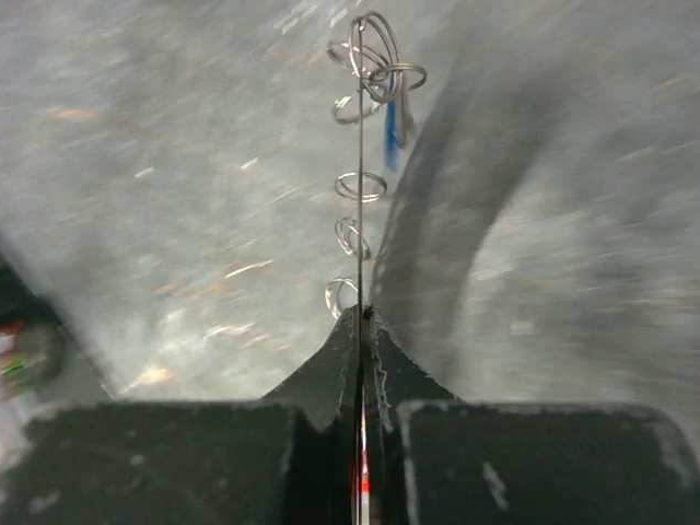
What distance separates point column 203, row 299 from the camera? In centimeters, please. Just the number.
29.9
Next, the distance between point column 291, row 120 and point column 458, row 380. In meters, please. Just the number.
0.152
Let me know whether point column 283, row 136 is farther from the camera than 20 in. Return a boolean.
False
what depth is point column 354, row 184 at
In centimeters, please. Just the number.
22.5
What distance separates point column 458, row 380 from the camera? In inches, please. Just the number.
7.9
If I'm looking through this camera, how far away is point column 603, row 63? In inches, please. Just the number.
6.3
